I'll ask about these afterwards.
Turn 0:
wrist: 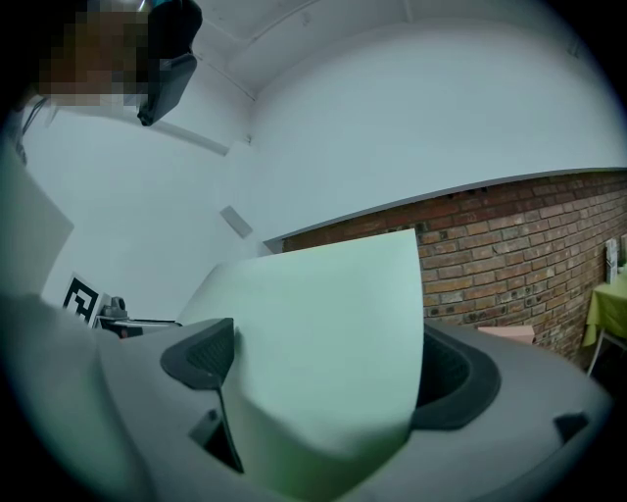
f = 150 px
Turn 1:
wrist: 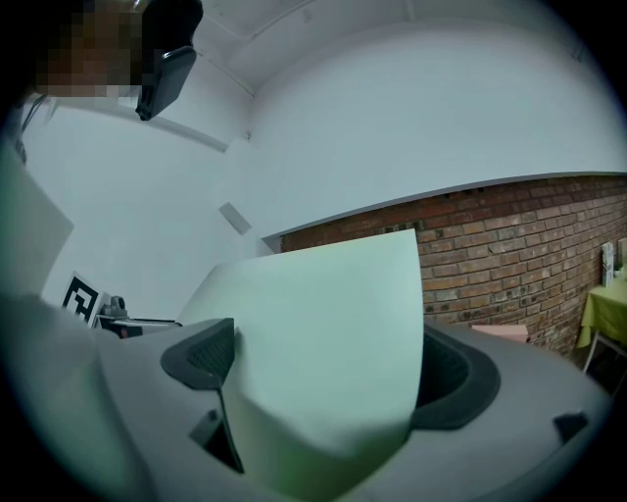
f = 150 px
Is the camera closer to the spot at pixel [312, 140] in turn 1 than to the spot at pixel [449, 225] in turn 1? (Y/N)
N
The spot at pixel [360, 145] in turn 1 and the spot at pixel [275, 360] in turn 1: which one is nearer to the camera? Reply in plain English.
The spot at pixel [275, 360] in turn 1 is closer.
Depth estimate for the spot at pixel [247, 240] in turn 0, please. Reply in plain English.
The camera is 0.955 meters from the spot at pixel [247, 240] in turn 0.
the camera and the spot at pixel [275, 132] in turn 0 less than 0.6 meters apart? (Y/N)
N
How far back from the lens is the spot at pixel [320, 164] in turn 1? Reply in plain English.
Maybe 0.727 meters.
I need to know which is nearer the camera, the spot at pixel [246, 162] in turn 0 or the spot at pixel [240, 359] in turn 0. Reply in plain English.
The nearer one is the spot at pixel [240, 359] in turn 0.
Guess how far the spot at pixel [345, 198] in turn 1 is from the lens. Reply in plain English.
0.662 meters.
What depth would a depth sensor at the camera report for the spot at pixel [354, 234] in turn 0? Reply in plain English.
0.790 meters.
